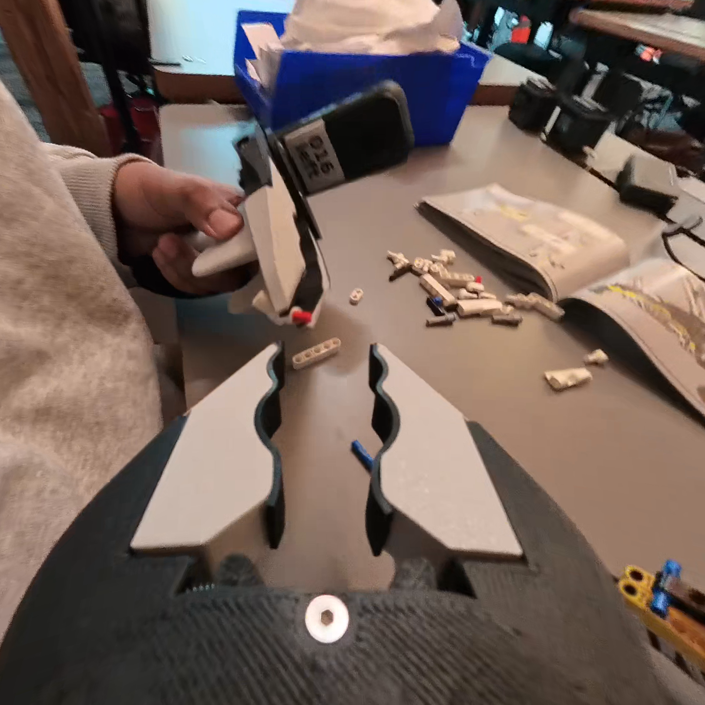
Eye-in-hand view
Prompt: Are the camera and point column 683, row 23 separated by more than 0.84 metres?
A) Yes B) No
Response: A

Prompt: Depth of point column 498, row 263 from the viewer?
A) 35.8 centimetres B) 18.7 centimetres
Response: A

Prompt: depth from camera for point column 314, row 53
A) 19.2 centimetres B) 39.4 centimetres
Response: B

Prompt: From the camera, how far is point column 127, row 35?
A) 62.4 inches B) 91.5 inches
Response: A

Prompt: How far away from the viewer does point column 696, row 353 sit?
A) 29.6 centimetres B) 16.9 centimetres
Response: A

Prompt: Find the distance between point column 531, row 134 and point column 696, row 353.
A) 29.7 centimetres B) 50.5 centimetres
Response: B

